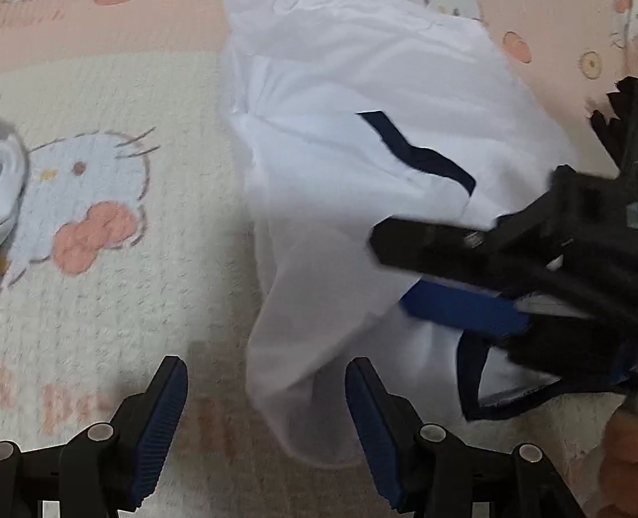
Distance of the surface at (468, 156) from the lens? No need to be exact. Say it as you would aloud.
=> twenty-four centimetres
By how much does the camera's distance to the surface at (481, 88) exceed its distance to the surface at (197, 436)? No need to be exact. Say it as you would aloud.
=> twenty-one centimetres
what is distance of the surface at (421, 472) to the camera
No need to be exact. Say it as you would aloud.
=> seven centimetres
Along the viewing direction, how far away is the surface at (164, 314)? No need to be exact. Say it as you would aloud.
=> fourteen centimetres
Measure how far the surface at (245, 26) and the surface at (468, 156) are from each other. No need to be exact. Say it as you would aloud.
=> twenty-two centimetres
